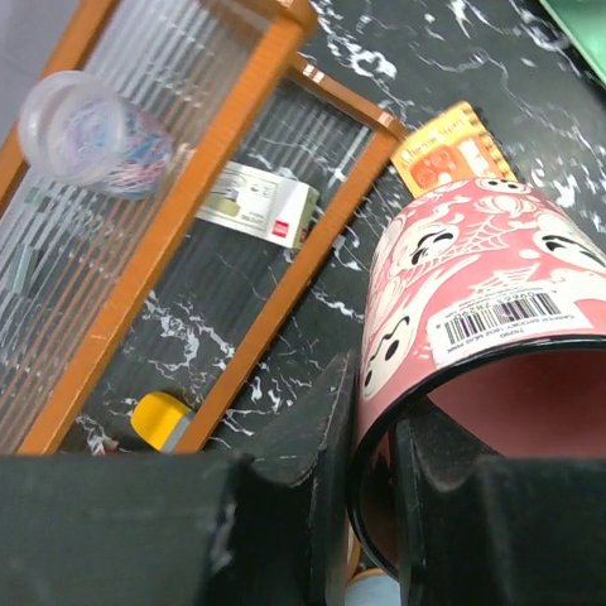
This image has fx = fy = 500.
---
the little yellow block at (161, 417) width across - 5 centimetres
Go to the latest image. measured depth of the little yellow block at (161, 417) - 45 centimetres
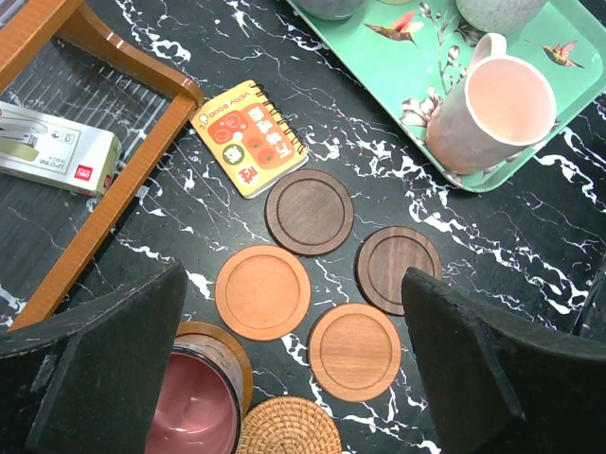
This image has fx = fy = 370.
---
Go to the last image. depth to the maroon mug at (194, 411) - 32 centimetres
